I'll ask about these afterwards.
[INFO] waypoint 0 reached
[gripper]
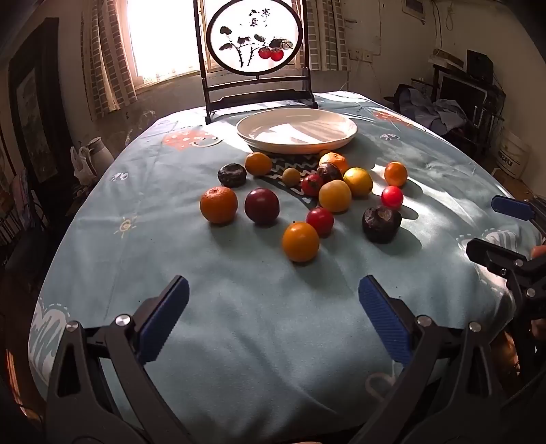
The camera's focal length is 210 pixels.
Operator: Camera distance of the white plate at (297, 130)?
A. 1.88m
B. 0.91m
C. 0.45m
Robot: C. 0.45m
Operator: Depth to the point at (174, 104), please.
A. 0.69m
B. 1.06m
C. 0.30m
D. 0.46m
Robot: B. 1.06m
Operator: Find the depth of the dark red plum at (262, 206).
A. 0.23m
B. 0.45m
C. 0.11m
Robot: A. 0.23m
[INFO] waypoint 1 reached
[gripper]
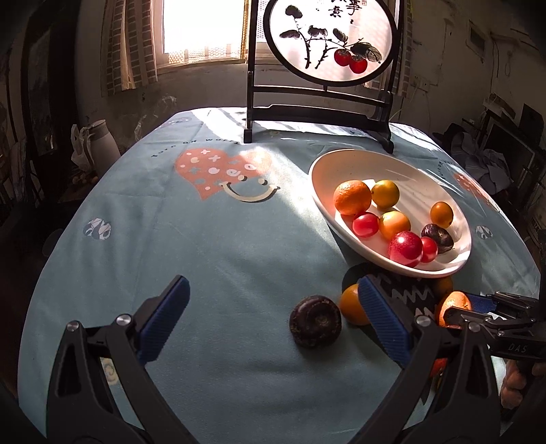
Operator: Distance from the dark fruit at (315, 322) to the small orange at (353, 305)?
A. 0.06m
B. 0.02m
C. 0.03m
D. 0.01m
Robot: C. 0.03m
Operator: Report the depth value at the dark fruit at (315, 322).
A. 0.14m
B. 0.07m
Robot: A. 0.14m
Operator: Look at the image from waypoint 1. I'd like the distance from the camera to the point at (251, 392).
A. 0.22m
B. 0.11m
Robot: B. 0.11m
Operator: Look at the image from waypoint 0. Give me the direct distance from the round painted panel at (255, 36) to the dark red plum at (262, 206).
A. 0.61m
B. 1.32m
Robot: A. 0.61m
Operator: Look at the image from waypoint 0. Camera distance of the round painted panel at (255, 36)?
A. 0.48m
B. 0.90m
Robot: A. 0.48m
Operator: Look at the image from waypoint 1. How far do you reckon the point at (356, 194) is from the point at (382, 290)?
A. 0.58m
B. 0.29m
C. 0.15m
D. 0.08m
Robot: C. 0.15m
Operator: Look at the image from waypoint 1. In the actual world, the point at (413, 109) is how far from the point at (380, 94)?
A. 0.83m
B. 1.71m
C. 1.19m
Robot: A. 0.83m
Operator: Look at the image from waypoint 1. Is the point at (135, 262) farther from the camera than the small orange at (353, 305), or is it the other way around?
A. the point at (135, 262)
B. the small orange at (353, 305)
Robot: A. the point at (135, 262)
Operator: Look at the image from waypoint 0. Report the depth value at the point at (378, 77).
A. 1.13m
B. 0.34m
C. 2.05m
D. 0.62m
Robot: A. 1.13m
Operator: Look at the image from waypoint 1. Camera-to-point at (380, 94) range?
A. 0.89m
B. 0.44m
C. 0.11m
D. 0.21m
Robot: B. 0.44m
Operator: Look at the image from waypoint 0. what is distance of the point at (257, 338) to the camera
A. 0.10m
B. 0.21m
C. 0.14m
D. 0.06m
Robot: C. 0.14m
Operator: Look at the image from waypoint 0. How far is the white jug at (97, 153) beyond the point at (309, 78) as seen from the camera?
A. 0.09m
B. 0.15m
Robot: B. 0.15m
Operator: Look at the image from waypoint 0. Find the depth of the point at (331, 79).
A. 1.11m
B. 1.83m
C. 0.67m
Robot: A. 1.11m
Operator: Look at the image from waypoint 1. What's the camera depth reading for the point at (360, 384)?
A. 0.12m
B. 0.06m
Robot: A. 0.12m
